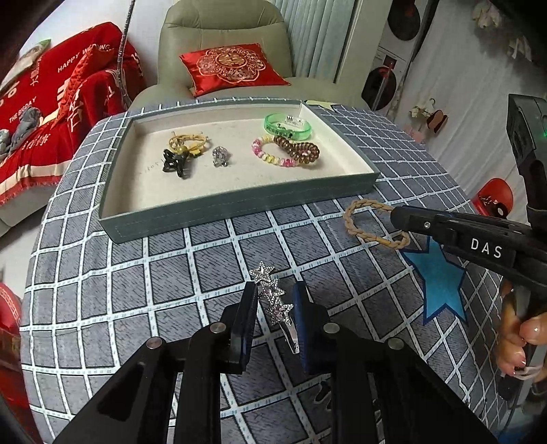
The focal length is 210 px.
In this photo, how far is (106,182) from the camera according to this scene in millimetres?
147

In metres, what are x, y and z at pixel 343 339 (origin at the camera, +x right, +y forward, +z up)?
(0.026, 0.071, -0.041)

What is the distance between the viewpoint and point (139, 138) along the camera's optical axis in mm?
247

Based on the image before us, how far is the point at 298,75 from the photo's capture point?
1073 mm

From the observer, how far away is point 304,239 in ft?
0.618

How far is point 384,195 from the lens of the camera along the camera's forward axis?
0.830 ft

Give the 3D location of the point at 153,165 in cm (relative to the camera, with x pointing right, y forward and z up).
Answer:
(-14.7, 21.3, 8.2)

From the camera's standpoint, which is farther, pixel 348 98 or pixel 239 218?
pixel 348 98

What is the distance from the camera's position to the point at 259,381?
0.377ft

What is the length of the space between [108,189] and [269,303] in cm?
17.8

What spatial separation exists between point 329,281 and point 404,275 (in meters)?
0.087

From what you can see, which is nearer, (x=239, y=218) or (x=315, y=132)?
(x=239, y=218)

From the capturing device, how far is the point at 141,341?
0.114 m

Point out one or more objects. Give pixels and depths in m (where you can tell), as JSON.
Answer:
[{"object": "pink bead bracelet", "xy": [270, 157]}, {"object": "grey-green tray", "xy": [239, 208], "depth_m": 0.182}, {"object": "silver star hair clip", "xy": [274, 300], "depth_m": 0.140}, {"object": "brown coil hair tie", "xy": [301, 150]}, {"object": "red cushion", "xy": [232, 67], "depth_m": 0.676}, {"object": "green bangle", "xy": [287, 126]}]

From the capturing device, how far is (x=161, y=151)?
23.2 cm

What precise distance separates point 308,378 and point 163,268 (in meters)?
0.137

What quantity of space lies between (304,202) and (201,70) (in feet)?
2.849
